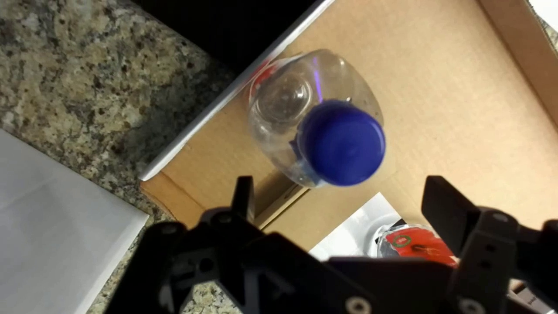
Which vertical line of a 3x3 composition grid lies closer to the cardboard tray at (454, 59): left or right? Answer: right
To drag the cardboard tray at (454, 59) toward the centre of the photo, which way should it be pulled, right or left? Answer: left
